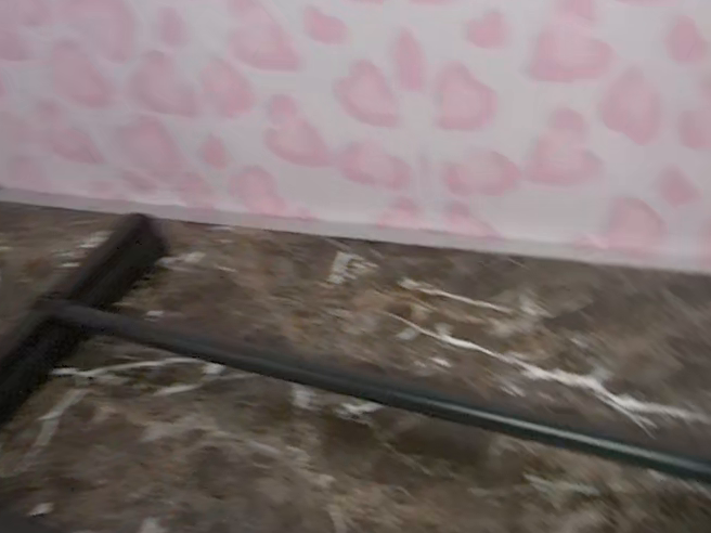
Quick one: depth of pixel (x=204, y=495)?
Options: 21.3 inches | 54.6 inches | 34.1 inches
21.3 inches
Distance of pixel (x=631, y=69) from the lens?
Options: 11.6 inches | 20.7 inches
20.7 inches
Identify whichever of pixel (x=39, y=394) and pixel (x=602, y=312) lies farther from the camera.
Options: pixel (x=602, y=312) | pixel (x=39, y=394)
pixel (x=39, y=394)
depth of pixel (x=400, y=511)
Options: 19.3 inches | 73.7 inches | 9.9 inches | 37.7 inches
19.3 inches
